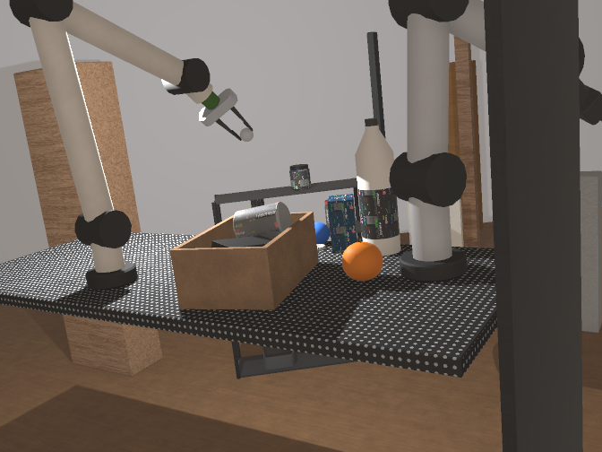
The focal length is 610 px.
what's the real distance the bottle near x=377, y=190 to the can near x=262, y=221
28 cm
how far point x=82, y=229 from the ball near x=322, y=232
57 cm
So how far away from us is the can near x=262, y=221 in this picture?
129 cm
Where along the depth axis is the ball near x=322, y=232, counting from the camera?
155 cm
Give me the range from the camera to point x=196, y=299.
119 cm
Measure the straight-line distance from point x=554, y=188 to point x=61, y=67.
100 cm
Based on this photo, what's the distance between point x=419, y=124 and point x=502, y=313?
47 cm
